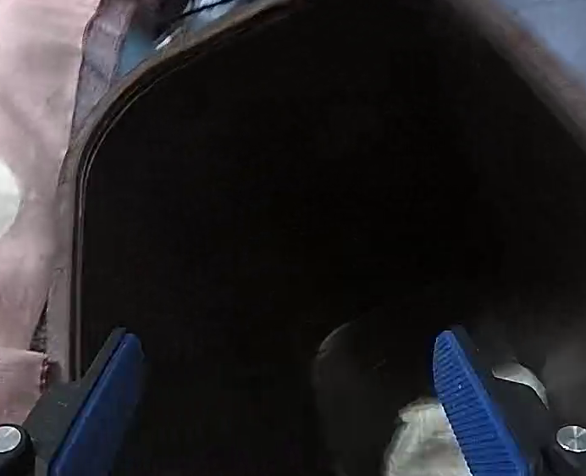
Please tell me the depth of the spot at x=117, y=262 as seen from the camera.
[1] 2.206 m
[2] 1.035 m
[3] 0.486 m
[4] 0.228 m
[4] 0.228 m
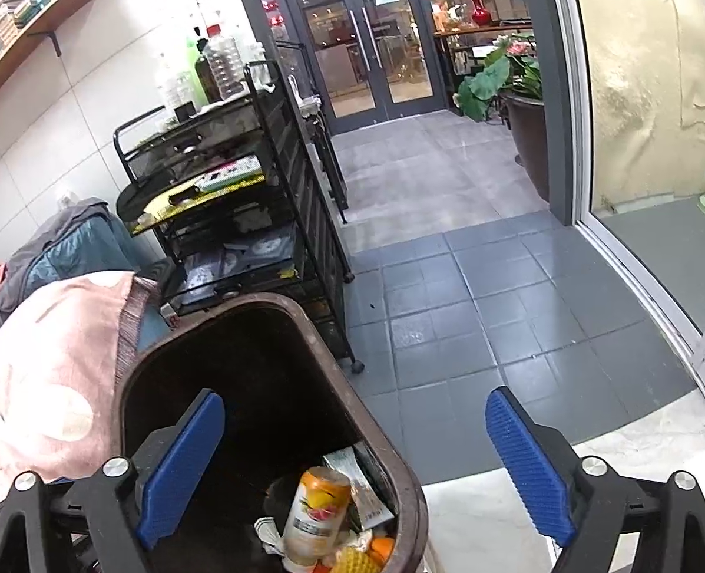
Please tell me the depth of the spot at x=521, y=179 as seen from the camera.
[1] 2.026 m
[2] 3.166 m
[1] 2.026 m
